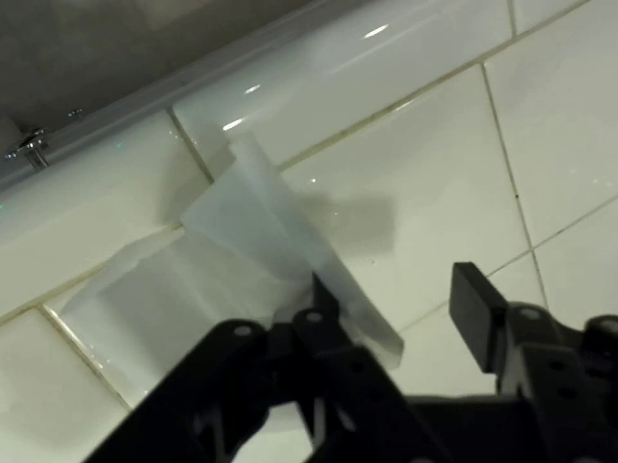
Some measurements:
- Range to the point at (x=340, y=298) in cm? Tell me briefly.
- Measured from the camera, the point at (x=340, y=298) is 14.4cm away.
- is the point at (x=367, y=87) further away than 10cm from cam
Answer yes or no.
- Yes
- What's the z-distance of the point at (x=416, y=422) from the camera in cm? Tell me briefly.
- Measured from the camera, the point at (x=416, y=422) is 7.7cm away.
- Say the depth of the point at (x=573, y=341). Answer in cm. Tell me briefly.
- Along the camera's viewing axis, the point at (x=573, y=341) is 11.9cm out.
